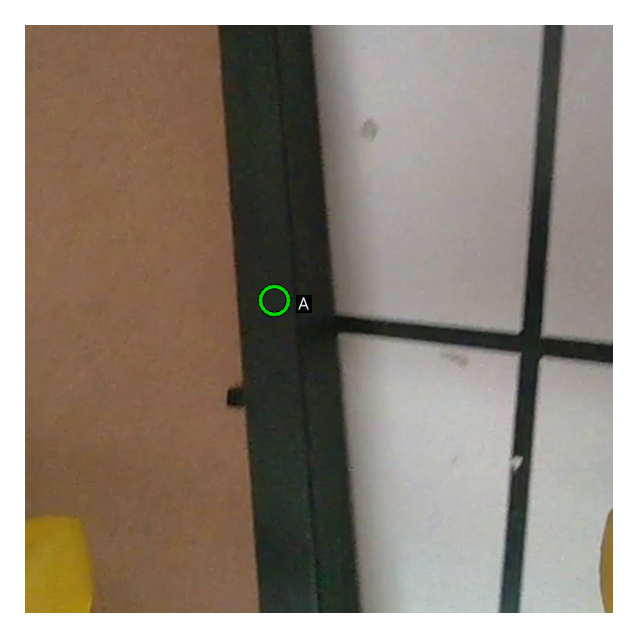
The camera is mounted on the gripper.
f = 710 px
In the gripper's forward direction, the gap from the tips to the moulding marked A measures 2.5 inches.
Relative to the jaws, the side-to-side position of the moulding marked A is 0.5 inches to the left.
